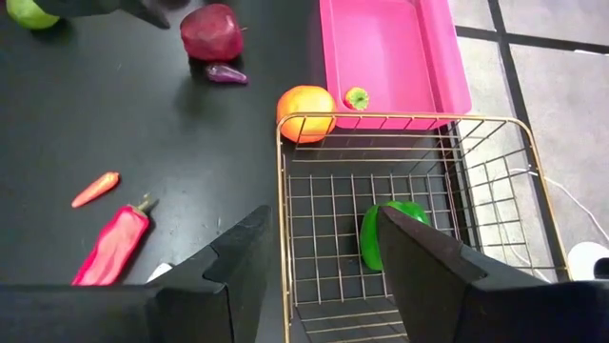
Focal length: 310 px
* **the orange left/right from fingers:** left by 8 mm
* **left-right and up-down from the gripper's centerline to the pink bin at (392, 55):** right by 130 mm; up by 52 mm
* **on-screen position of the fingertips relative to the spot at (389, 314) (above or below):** above
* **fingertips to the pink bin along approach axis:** 427 mm
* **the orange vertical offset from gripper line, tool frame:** up by 5 mm
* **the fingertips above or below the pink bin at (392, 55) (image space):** below
